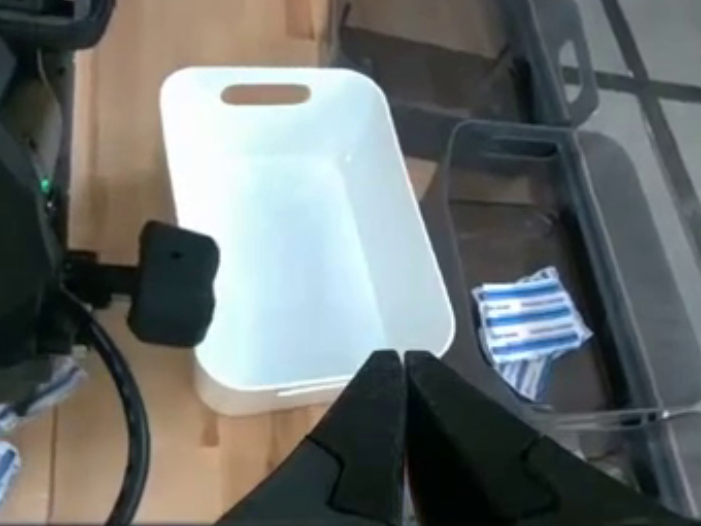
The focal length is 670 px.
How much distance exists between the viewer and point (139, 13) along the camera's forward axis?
0.50 m

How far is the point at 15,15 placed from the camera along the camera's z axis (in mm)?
202

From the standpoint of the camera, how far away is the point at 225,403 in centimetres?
34.9

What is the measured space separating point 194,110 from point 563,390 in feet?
0.98

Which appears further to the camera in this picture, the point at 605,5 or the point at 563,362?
the point at 605,5

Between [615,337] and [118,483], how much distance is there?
0.33 m

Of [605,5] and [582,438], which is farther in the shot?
[605,5]

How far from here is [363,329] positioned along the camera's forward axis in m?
0.43

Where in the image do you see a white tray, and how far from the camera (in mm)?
[297, 246], 451 mm

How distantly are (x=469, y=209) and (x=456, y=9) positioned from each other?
0.578 ft

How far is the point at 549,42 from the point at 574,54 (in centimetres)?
3.1

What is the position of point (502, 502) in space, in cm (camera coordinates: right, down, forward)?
(1.4, 2.2, 6.1)

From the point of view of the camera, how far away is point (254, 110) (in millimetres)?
426

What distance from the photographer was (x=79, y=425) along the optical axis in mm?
359

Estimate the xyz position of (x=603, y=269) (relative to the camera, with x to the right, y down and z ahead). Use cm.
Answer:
(18.2, 0.5, 48.2)

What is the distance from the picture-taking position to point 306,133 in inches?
17.84

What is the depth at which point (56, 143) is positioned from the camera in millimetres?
223
